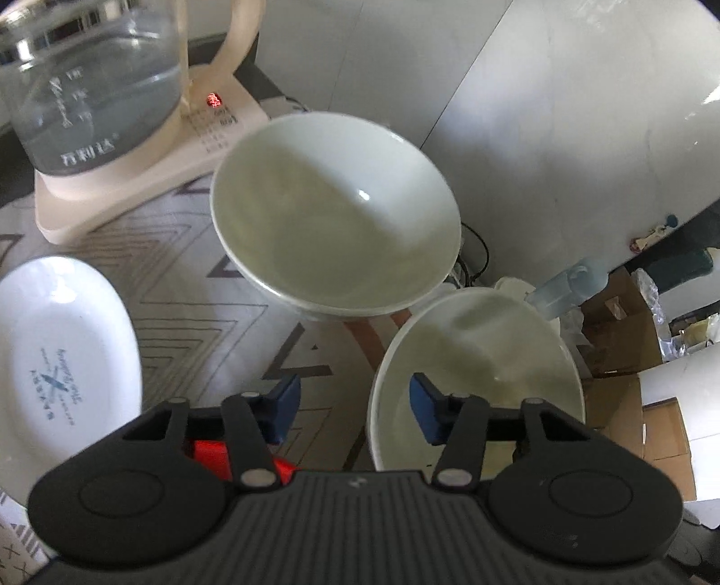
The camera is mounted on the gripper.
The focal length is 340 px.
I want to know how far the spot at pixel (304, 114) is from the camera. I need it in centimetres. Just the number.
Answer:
20.0
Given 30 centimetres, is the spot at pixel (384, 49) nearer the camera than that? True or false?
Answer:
false
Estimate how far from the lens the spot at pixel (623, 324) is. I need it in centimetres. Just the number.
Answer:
78.8
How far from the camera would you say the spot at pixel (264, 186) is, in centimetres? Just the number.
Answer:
21.1
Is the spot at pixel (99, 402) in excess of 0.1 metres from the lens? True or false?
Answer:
true
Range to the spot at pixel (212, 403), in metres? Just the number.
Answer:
0.185
